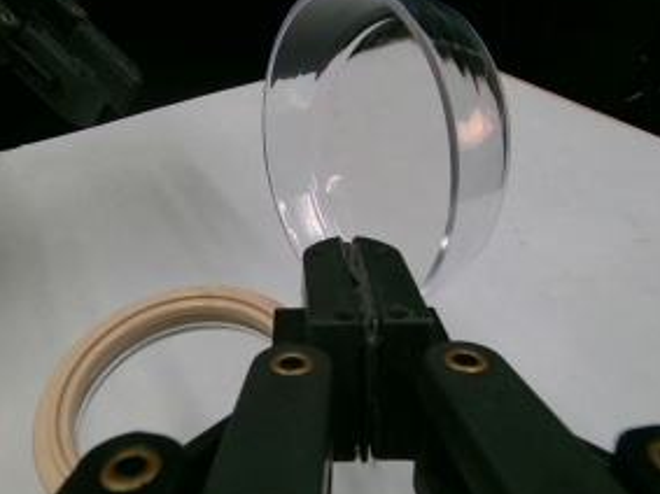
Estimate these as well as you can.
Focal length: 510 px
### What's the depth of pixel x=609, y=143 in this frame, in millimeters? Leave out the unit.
407

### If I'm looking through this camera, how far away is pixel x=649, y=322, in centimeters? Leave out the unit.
27.0

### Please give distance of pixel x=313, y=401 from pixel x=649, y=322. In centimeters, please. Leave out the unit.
26.7

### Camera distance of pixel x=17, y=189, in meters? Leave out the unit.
0.378

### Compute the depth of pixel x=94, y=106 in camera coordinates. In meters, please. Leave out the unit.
0.211

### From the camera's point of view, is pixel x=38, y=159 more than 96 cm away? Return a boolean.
False

